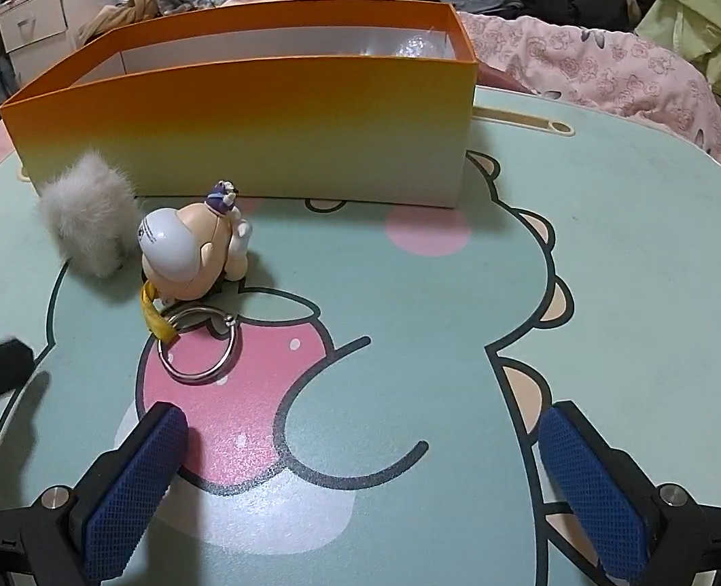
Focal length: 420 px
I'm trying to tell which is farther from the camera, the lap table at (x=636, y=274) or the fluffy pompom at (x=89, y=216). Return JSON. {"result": "lap table"}
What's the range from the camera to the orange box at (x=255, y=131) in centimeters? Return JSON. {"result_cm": 15.0}
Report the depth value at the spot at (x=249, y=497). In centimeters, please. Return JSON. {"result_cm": 9.7}
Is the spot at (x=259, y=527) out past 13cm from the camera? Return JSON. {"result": false}
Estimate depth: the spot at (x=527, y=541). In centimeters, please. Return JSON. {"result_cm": 8.7}
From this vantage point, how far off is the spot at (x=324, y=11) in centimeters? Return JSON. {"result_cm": 21.1}
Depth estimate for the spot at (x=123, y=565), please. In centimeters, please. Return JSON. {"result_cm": 6.1}
